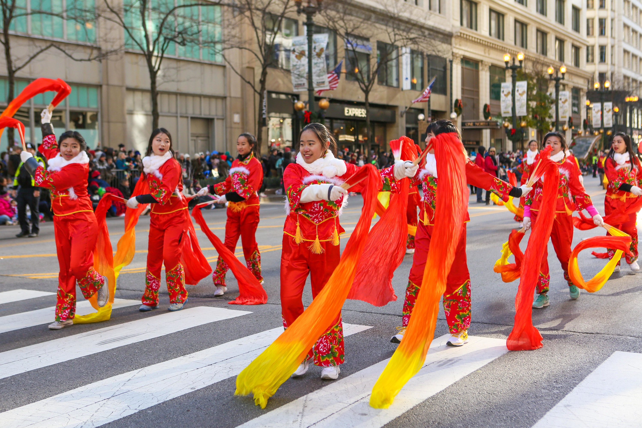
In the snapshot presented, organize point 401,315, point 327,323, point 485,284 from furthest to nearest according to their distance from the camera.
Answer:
point 485,284, point 401,315, point 327,323

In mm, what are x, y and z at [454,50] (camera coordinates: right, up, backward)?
(9962, 12219, -48062)

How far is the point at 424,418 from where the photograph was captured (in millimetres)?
3918

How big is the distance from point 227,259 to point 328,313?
130 inches

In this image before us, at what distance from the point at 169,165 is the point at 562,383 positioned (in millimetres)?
4508

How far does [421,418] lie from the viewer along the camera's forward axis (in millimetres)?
3926

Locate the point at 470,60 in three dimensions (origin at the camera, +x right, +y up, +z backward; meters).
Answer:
(11.77, 12.11, -50.75)

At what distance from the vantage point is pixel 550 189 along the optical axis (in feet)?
20.1

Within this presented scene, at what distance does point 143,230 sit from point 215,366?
34.6 ft

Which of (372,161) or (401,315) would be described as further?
(372,161)

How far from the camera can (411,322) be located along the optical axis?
438cm

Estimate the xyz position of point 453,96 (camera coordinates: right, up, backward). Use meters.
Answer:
(9.96, 8.85, -48.28)

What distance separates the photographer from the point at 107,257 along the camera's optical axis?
23.0 ft

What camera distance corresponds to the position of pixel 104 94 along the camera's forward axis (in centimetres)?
2553

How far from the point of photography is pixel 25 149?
6543 millimetres

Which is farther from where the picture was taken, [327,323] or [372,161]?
[372,161]

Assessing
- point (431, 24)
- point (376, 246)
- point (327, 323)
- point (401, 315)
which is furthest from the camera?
point (431, 24)

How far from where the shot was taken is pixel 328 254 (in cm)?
471

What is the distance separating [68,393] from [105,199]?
312cm

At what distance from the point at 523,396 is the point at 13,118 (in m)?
5.62

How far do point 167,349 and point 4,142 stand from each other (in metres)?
19.6

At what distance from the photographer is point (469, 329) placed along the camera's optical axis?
19.9 ft
